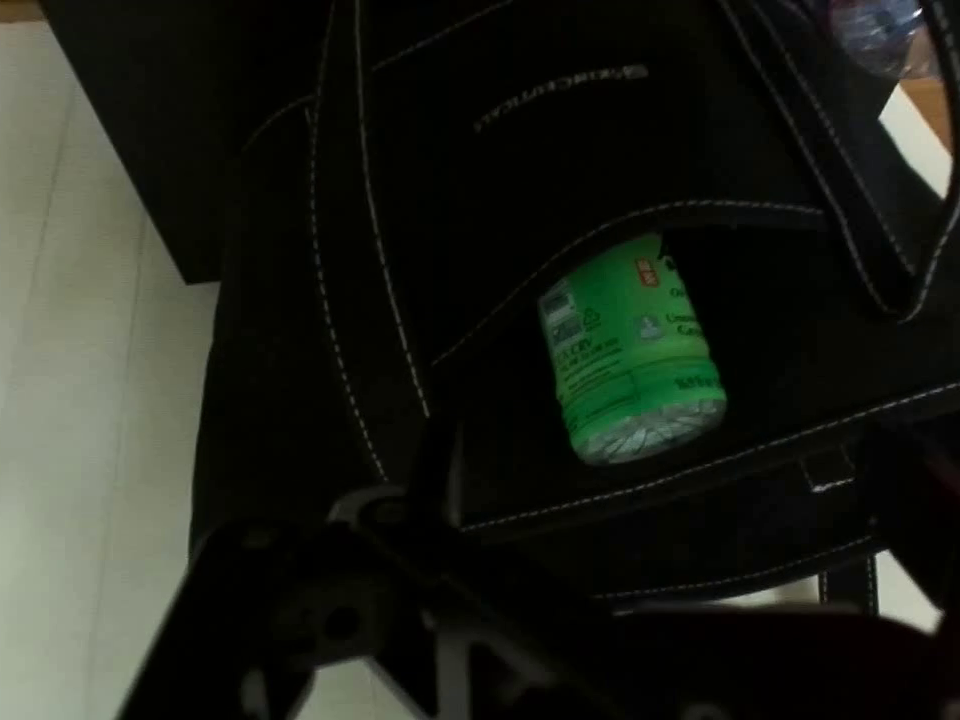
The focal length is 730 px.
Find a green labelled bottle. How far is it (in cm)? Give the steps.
Position in the image: (639, 383)
Edge pixels: (556, 380), (699, 326)
Apparent span = sqrt((699 - 556)**2 + (380 - 326)**2) = 153 px
Physical span ~ 6.4 cm
Distance from the camera = focal length * physical span / apparent span = 730 * 6.4 / 153 = 30.5 cm
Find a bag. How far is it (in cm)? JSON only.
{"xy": [519, 131], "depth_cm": 32.7}
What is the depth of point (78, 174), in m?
0.675
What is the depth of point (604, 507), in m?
0.311
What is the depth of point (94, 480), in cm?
52.4
